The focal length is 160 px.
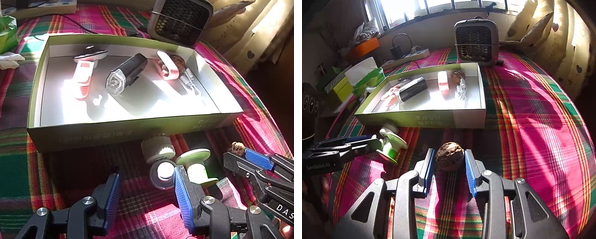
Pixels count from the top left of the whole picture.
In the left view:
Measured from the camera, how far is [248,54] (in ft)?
2.401

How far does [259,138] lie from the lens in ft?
0.786

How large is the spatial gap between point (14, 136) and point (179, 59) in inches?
9.62

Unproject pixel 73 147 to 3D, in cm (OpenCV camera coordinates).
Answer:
(-6.0, 2.2, 11.7)

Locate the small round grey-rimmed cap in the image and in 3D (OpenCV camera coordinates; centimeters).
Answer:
[164, 174], at (1.3, 4.2, 11.4)

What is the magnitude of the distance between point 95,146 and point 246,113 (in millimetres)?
282

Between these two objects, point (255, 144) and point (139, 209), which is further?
point (255, 144)

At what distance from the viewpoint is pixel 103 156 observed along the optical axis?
130mm

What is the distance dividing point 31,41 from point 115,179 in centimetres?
26.5

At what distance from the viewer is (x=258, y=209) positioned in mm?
58

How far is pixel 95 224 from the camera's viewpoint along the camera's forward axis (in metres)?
0.062

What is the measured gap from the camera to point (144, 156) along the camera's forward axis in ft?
0.434

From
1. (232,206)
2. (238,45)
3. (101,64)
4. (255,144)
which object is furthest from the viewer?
(238,45)

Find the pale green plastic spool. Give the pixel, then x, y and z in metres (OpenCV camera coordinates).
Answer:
(196, 168), at (0.043, 0.042, 0.127)

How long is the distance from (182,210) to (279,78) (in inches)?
41.64

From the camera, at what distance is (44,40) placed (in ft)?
0.663

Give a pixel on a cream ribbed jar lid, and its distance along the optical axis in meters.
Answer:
(157,150), 0.124 meters

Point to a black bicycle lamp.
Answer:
(125, 75)

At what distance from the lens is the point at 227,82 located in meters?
0.324

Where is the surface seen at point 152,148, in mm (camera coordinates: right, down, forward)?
(4, 23, 127)
